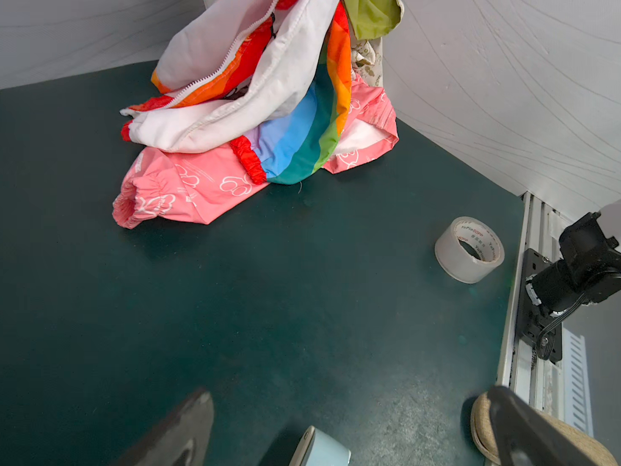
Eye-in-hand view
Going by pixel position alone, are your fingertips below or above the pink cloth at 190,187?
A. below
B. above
A.
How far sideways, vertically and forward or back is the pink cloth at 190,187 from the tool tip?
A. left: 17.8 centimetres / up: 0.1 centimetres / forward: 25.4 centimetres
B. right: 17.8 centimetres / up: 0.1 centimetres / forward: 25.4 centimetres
A.
